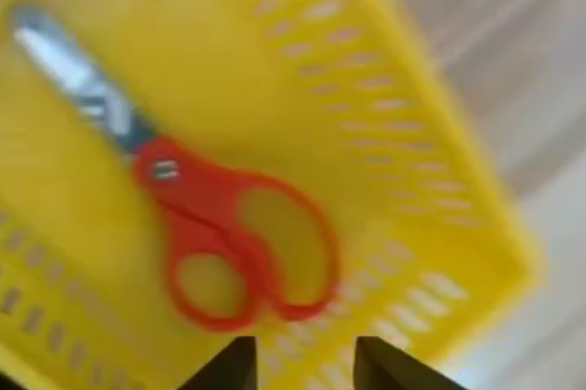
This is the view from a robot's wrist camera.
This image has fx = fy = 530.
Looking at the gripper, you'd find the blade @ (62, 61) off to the left in this shot.
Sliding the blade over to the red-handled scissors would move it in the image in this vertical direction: down.
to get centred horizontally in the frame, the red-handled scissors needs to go right.
